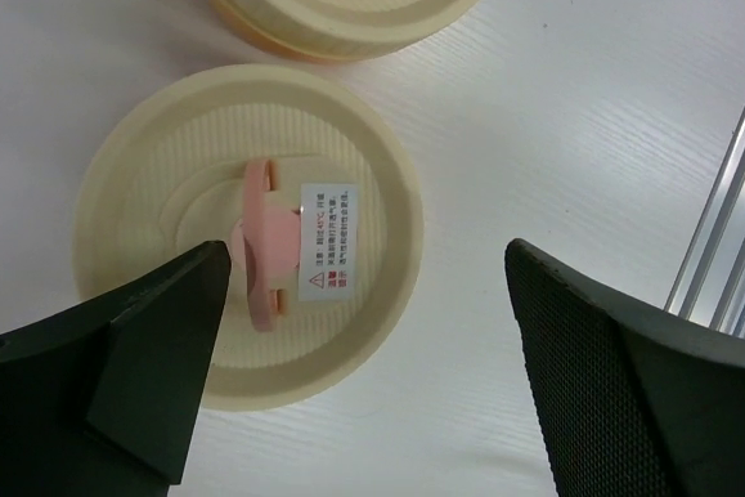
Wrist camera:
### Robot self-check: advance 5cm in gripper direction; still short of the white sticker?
Nope.

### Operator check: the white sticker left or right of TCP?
Left!

